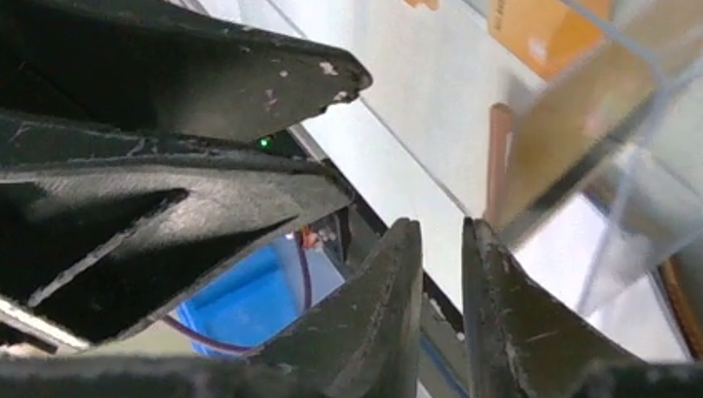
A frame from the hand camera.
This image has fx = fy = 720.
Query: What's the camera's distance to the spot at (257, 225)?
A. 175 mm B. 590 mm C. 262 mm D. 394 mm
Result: A
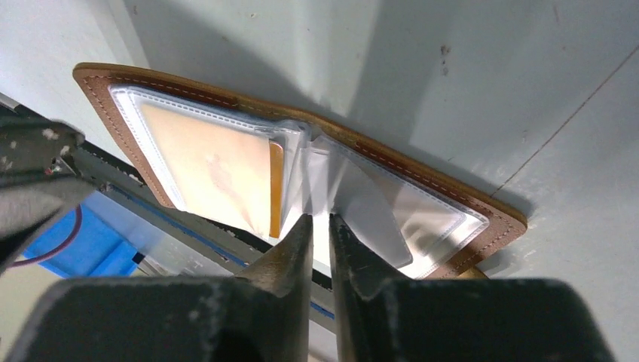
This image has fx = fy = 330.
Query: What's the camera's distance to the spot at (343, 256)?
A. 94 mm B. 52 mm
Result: A
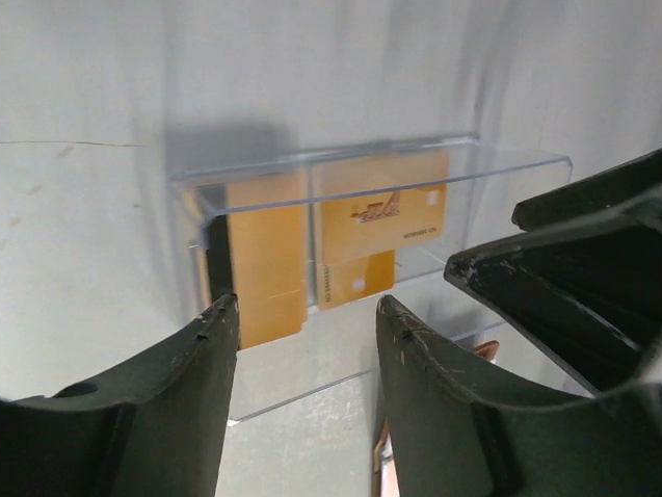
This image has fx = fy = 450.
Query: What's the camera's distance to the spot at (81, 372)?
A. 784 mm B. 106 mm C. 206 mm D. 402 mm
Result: C
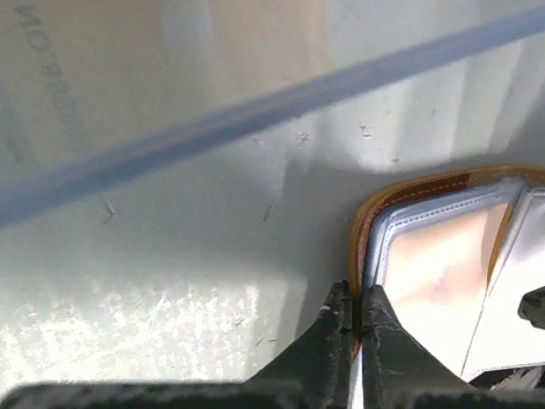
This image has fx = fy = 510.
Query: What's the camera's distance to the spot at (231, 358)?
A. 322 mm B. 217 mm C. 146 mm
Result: C
